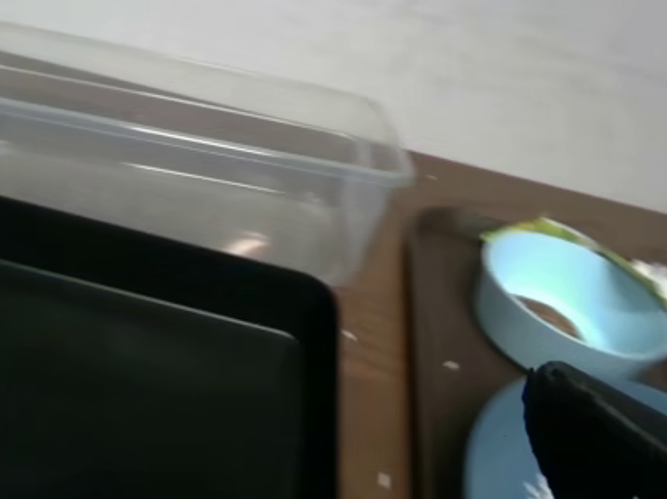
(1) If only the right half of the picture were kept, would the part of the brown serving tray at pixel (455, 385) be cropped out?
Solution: no
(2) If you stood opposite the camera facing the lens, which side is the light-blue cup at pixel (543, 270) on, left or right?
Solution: left
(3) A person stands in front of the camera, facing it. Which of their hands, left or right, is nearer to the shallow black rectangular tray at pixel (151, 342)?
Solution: right
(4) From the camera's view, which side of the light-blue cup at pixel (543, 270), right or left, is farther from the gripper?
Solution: right
